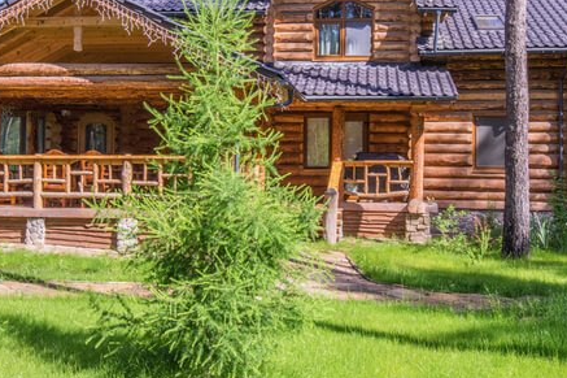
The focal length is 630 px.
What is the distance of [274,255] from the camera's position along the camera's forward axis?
5.06 metres

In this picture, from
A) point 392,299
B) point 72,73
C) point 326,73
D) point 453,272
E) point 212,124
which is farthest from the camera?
point 326,73

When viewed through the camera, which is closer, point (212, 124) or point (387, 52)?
point (212, 124)

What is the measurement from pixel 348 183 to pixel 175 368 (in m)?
9.35

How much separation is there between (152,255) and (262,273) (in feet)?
3.17

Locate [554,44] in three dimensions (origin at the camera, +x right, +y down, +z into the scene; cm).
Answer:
(626, -332, 1426)

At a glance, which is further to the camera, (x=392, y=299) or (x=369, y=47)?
(x=369, y=47)

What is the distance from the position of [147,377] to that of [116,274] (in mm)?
5083

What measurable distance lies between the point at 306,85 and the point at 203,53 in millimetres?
9125

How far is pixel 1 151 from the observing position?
17.3m

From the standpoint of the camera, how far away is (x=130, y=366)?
561cm

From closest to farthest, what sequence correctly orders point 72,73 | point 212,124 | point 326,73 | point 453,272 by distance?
1. point 212,124
2. point 453,272
3. point 72,73
4. point 326,73

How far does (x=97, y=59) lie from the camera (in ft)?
46.7

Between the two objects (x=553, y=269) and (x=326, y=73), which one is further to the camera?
(x=326, y=73)

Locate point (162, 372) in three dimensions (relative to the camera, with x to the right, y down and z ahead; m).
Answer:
(-1.02, 1.55, 5.48)

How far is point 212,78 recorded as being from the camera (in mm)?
5171

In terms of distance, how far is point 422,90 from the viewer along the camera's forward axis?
13654 millimetres

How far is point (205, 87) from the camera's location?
5.05 metres

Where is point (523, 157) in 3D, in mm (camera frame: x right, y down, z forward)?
(4416, -577, 11508)

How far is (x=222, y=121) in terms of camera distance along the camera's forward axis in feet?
16.7

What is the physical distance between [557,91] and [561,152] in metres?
1.49

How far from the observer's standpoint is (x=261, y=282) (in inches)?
194

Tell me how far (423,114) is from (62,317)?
9407mm
